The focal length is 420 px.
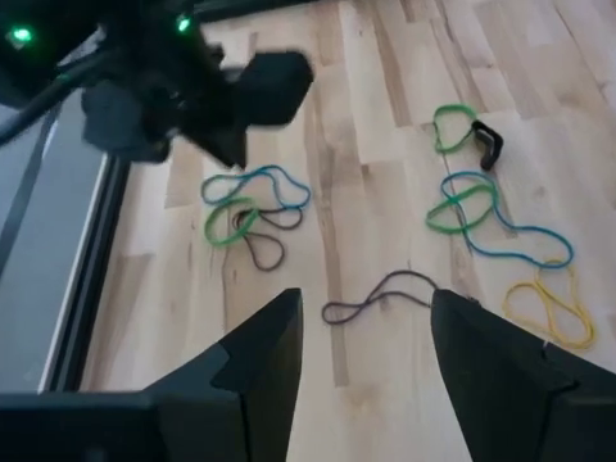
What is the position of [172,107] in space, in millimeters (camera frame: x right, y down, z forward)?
(-87, -80, 274)

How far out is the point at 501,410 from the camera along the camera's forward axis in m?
0.070

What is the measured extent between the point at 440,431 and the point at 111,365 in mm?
289

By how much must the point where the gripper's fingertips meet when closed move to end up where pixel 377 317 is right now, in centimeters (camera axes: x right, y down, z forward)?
(4.4, 5.4, 24.3)

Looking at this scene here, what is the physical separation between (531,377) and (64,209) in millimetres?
2127

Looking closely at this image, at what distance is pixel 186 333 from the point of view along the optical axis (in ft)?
1.254

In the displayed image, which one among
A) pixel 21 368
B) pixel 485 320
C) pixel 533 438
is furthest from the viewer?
pixel 21 368

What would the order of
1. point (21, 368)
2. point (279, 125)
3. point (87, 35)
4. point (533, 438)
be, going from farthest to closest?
point (21, 368) → point (279, 125) → point (87, 35) → point (533, 438)

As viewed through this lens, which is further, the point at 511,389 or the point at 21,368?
the point at 21,368

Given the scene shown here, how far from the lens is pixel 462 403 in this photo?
0.085 m

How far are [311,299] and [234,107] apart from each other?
0.580 ft

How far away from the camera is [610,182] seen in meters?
0.368

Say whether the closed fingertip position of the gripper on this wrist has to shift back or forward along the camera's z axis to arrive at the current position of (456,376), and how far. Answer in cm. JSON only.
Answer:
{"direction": "back", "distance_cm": 2.1}

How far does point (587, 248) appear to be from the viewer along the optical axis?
0.342 metres

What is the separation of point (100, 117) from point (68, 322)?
0.224m

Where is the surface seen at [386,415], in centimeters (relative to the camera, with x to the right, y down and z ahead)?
(6.0, 14.0, 31.1)

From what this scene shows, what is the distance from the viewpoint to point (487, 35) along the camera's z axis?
1.651 feet

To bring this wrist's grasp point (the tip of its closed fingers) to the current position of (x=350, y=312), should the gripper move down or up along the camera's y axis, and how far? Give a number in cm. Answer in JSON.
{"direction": "down", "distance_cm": 5.1}

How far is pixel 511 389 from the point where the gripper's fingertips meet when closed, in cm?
4.6

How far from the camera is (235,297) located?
0.391m

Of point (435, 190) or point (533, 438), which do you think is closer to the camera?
point (533, 438)

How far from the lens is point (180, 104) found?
0.280 metres

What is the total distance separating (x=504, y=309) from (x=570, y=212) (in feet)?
0.381

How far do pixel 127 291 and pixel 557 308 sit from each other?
39.2cm

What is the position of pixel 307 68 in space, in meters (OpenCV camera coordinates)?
(0.000, -0.114, 0.293)

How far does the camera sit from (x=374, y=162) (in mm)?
438

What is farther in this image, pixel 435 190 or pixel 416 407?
pixel 435 190
